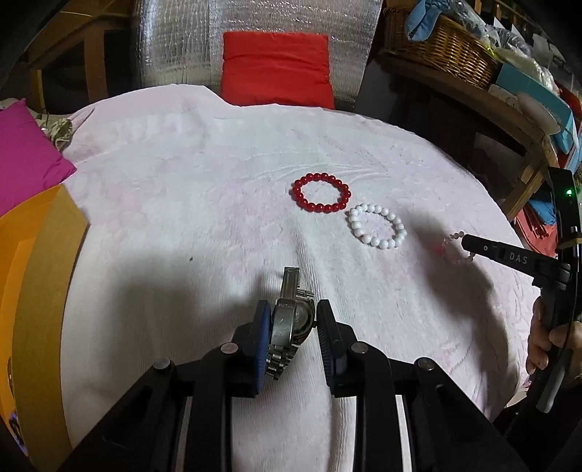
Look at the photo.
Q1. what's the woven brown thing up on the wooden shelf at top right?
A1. It's a wicker basket.

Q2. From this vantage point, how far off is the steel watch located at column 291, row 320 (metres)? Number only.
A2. 0.109

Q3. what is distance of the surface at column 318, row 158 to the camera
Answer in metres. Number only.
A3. 0.307

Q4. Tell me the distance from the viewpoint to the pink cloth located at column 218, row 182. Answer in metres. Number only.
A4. 0.248

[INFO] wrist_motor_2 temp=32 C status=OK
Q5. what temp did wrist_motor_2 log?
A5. 32 C

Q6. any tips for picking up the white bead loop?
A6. grip gently, don't tug the string

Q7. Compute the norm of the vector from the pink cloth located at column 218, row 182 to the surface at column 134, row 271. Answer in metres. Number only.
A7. 0.141

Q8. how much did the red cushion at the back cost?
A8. can't tell from a photo

